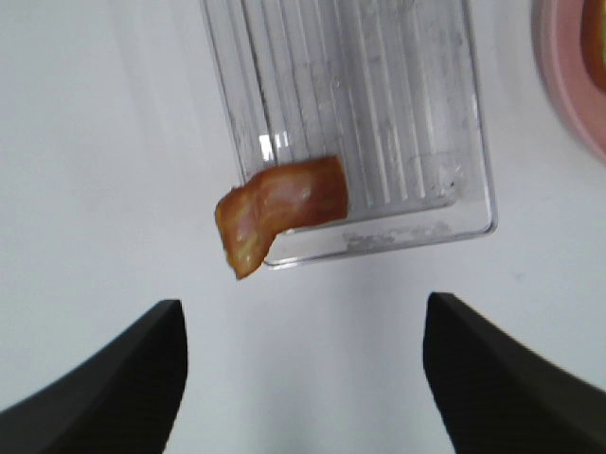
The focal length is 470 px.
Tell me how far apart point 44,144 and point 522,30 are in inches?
11.89

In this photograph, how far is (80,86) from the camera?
291 mm

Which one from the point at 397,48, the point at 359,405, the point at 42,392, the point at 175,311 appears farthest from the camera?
the point at 359,405

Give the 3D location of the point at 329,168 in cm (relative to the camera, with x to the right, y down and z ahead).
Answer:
(1.8, -2.4, 29.3)

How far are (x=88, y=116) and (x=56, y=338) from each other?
0.15m

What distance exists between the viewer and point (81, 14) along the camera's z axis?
28.4cm

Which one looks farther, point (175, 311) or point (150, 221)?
point (150, 221)

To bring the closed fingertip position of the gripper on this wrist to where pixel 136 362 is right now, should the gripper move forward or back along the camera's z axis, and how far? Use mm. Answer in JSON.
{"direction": "back", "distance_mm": 32}

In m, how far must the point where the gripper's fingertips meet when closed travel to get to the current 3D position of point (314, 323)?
0.20

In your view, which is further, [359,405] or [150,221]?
[359,405]

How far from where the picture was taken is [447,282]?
310mm

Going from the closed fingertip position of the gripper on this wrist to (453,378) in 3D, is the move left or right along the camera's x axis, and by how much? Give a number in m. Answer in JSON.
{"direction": "right", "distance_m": 0.033}

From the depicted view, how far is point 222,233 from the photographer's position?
219 millimetres

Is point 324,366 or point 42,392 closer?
point 42,392

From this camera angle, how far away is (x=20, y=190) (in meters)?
0.30

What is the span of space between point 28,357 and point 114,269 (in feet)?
0.30

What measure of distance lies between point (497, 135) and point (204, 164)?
0.18 meters

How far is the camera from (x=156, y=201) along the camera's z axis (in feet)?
1.00

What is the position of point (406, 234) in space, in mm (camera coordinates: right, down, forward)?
(69, 18, 305)

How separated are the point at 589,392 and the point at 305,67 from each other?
246 millimetres

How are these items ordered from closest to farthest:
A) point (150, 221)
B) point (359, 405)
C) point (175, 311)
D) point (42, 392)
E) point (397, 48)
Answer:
1. point (42, 392)
2. point (175, 311)
3. point (397, 48)
4. point (150, 221)
5. point (359, 405)

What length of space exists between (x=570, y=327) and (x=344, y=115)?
8.14 inches

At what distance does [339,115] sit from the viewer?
0.958 feet

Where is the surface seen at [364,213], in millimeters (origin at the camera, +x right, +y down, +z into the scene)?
(41, 5, 303)

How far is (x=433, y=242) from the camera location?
306 mm

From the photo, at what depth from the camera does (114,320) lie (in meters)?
0.32

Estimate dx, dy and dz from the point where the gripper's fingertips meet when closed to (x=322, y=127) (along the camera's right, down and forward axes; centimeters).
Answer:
(1.3, -8.2, 17.3)
